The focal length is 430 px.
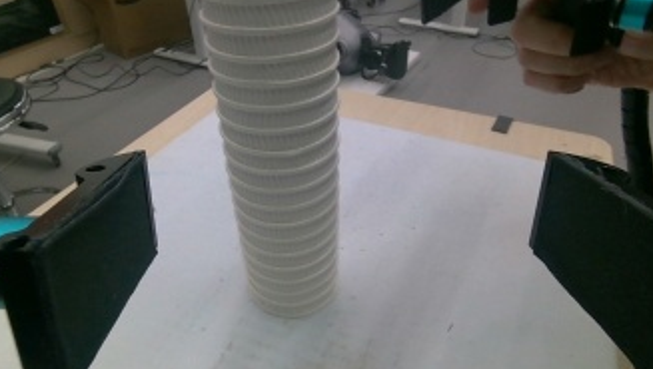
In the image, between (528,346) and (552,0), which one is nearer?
(552,0)

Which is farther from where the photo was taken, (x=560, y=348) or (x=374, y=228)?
(x=374, y=228)

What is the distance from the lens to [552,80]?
0.939 feet

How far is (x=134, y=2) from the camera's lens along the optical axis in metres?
2.269

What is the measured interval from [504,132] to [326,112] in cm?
41.9

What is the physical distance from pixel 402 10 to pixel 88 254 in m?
3.127

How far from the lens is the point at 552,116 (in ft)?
5.970

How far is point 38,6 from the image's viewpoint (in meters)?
2.236

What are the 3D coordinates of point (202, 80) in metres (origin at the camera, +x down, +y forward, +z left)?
(-0.525, 2.128, 0.626)

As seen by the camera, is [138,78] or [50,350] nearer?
[50,350]

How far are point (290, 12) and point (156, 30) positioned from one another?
2550mm

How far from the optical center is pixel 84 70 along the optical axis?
2.267 meters

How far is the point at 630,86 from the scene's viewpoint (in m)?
0.296

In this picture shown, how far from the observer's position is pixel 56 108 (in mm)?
1932

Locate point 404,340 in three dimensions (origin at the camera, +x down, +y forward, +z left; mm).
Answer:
(119, 340, -59)

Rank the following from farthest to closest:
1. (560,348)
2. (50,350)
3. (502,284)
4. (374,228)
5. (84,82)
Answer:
(84,82)
(374,228)
(502,284)
(560,348)
(50,350)

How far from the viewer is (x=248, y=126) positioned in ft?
0.812

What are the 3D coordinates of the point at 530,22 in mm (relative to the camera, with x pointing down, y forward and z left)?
(-100, 268, -125)

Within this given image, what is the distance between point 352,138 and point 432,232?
189mm

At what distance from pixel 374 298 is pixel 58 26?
272.0 cm

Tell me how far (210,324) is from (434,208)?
0.818ft

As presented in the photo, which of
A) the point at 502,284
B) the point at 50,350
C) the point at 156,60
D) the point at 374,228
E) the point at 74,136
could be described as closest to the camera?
the point at 50,350

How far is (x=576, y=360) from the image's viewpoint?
32.9 centimetres
